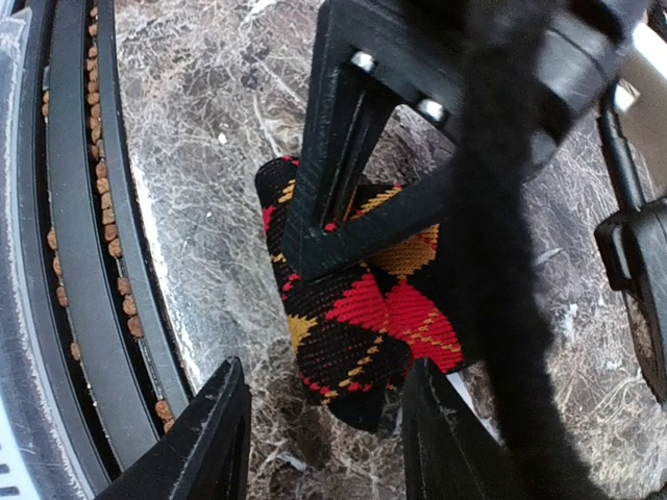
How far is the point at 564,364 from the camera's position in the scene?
0.465 feet

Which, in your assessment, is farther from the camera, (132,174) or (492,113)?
(132,174)

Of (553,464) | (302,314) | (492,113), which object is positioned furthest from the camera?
(553,464)

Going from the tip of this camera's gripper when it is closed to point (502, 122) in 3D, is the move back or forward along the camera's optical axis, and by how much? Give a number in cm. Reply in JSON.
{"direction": "back", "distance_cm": 2.0}

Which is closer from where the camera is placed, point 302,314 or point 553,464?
point 302,314

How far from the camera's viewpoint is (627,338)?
5.95 inches

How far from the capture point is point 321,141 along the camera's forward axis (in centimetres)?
9.0

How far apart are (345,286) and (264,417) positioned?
61 mm

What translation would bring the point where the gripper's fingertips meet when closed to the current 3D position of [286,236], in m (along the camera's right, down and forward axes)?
(-0.012, -0.034, 0.025)

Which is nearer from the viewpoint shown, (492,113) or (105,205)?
(492,113)

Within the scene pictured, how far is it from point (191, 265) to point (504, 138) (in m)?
0.112

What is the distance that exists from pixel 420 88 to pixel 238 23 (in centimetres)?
13.7

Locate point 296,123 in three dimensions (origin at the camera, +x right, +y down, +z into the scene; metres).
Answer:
(-0.011, -0.055, 0.147)

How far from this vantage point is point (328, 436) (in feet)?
0.400

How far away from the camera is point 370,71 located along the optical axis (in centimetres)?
7.6

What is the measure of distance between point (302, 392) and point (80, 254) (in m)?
0.104

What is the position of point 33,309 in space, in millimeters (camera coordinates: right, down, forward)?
(-119, 24, 113)

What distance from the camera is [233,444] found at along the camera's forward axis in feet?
0.218

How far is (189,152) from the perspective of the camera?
0.453ft

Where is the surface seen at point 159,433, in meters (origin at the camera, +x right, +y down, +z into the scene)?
(-0.062, 0.070, 0.114)

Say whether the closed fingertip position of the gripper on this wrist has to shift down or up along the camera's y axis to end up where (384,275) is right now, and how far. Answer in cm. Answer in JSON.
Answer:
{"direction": "up", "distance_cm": 2.1}

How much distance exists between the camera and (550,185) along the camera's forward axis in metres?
0.162

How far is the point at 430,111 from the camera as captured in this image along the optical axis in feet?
0.228

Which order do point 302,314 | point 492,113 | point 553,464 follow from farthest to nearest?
point 553,464 > point 302,314 > point 492,113

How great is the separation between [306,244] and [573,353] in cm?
14.7

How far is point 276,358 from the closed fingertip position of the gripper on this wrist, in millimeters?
50

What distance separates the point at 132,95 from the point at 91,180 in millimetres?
45
